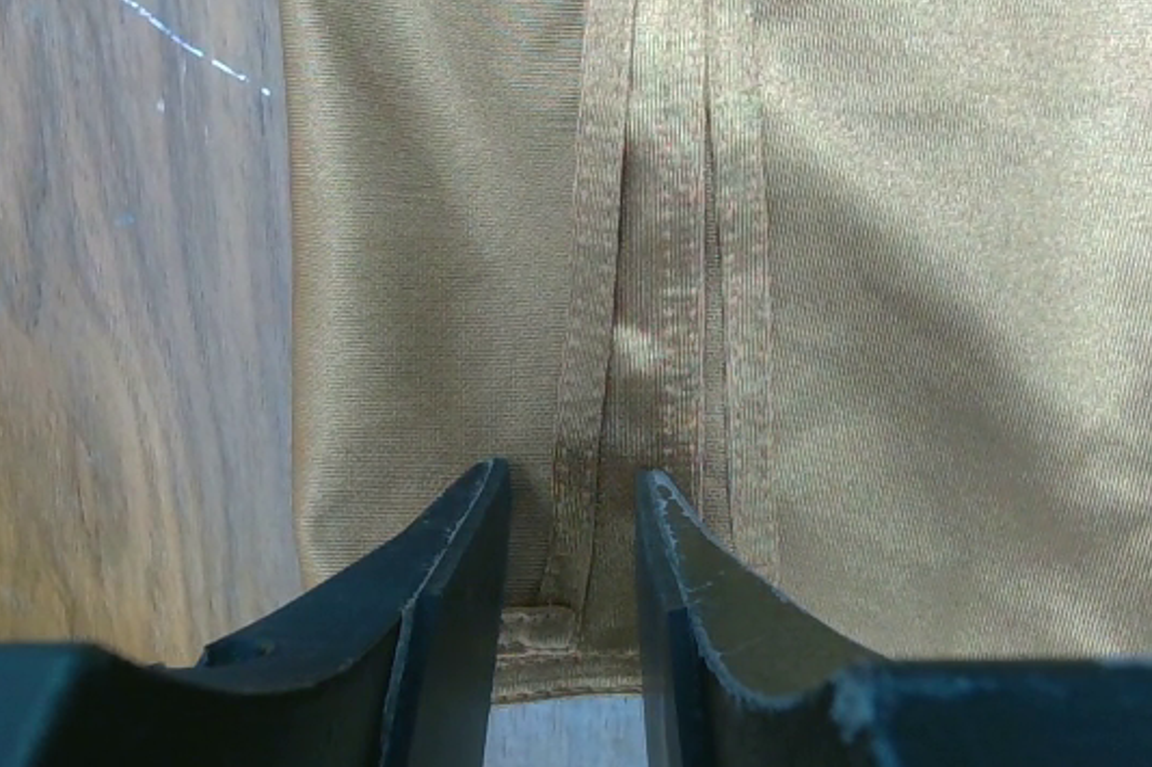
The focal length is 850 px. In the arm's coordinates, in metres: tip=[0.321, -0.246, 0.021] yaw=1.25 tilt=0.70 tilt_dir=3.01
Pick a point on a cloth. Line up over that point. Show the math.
Cloth: pixel (831, 173)
Where the gripper would land: (570, 487)
Offset right in the picture: about 0.042 m
Offset up in the picture: about 0.054 m
Picture right, in the arm's axes = (cos(yaw), sin(yaw)) = (cos(1.25), sin(1.25)) = (0.315, 0.949)
Picture up, in the arm's axes = (-sin(yaw), cos(yaw)) = (-0.949, 0.315)
Move = offset right * picture right + offset up * picture up = 0.042 * (0.315, 0.949) + 0.054 * (-0.949, 0.315) = (-0.038, 0.057) m
New position = tip + move = (0.321, -0.246) + (-0.038, 0.057) = (0.283, -0.189) m
Distance to move = sqrt((-0.038)^2 + 0.057^2) = 0.069 m
Already lined up (within 0.02 m)? 0.069 >= 0.02, so no
